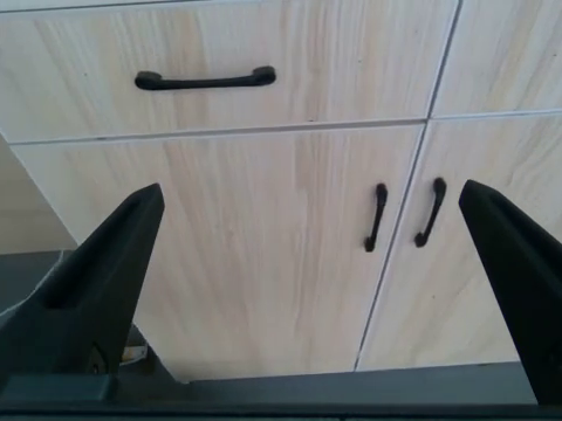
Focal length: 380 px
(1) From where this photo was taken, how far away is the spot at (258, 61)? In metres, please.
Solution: roughly 0.347 m
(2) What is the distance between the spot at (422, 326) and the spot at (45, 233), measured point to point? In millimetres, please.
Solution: roughly 1226 mm
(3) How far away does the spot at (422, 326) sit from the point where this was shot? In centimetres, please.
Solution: roughly 84.5 cm
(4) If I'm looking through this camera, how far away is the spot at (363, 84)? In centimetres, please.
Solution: roughly 37.4 cm
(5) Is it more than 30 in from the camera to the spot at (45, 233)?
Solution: yes
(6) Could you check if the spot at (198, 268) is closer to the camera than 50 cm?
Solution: no
